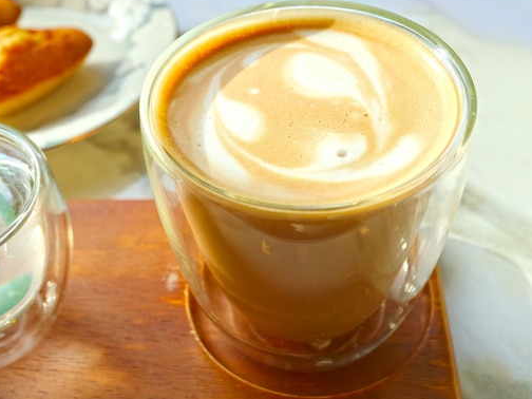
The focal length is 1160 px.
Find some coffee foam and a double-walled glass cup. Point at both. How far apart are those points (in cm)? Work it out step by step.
Coffee foam: at (312, 110), depth ~ 31.5 cm
Double-walled glass cup: at (289, 244), depth ~ 29.5 cm
Difference in the image plane ~ 3.6 cm
Depth difference = 31.5 - 29.5 = 2.0 cm
Total distance = sqrt(difference in the image plane**2 + depth difference**2) = sqrt(3.6**2 + 2.0**2) = 4.1 cm
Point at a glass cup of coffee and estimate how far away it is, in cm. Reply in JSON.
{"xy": [305, 174], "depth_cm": 29.9}
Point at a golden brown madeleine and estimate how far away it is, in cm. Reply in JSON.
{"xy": [14, 69], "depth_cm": 44.8}
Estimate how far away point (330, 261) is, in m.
0.303
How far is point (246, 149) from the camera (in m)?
0.308
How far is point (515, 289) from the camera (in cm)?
35.6
